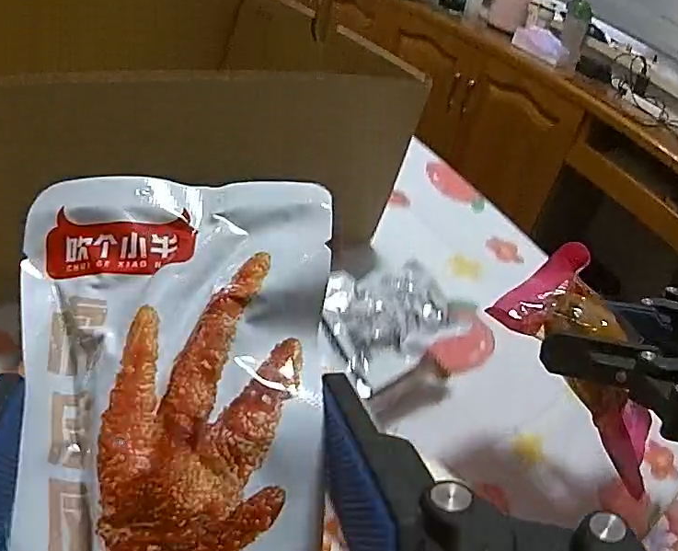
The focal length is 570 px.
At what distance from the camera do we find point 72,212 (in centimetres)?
12.2

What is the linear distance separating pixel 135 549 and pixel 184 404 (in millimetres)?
30

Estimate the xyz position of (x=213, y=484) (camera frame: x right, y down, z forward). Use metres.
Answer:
(-0.021, 0.039, 0.098)

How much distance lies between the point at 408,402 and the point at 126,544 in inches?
8.47

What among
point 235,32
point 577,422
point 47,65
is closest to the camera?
point 577,422

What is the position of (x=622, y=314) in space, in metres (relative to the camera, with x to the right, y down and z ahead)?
(0.144, 0.020, 0.257)

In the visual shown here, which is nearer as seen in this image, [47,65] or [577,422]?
[577,422]

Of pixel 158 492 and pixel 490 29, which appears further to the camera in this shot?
pixel 490 29

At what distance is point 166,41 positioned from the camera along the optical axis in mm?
436

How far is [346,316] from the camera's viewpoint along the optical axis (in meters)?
0.279

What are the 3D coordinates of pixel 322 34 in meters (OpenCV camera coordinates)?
(-0.005, -0.176, 0.392)

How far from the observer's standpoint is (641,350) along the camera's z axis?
0.214m

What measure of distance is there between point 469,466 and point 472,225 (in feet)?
0.814

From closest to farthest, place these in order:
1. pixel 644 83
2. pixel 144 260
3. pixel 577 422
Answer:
1. pixel 144 260
2. pixel 577 422
3. pixel 644 83

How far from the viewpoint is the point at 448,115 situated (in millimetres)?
1643

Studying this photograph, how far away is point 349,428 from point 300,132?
212 millimetres

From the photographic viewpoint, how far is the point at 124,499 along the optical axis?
0.092 meters

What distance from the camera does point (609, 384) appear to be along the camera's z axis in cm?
21.1

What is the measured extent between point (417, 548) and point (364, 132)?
0.883 feet

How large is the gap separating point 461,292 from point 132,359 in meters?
0.310

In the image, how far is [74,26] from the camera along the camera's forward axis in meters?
0.378

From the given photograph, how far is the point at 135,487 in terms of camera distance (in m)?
0.094

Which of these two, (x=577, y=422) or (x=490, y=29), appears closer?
(x=577, y=422)
